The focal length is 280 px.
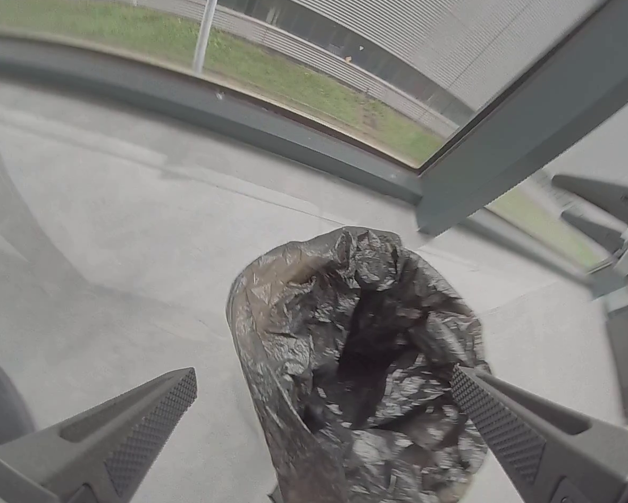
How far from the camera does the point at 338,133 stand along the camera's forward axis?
0.591 m

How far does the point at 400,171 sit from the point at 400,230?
15.1 cm

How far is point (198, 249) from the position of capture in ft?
1.322

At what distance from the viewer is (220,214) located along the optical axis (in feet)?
1.463

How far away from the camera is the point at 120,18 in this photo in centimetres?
34.2

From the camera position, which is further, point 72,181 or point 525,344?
point 525,344

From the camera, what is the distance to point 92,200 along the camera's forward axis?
0.353 meters

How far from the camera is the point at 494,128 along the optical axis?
18.15 inches

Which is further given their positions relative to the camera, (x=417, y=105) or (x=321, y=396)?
(x=417, y=105)

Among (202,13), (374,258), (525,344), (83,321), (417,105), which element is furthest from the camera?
(525,344)

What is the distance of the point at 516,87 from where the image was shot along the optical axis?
411mm

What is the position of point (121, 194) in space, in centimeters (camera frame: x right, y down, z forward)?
(-30.7, -8.8, 38.0)

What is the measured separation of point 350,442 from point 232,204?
395 millimetres

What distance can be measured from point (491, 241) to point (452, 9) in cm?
70.5

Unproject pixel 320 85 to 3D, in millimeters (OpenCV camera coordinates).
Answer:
(13, -327, 489)

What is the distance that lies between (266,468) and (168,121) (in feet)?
1.995

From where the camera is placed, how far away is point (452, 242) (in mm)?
707

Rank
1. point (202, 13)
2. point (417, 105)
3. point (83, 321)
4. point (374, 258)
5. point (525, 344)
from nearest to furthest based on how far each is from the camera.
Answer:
point (374, 258)
point (83, 321)
point (202, 13)
point (417, 105)
point (525, 344)

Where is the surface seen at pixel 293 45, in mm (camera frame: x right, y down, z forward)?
(-39, -367, 416)

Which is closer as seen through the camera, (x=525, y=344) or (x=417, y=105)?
(x=417, y=105)

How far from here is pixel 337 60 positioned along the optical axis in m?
0.437

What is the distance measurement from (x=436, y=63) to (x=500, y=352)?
2.295ft

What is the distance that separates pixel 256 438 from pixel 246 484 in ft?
0.213
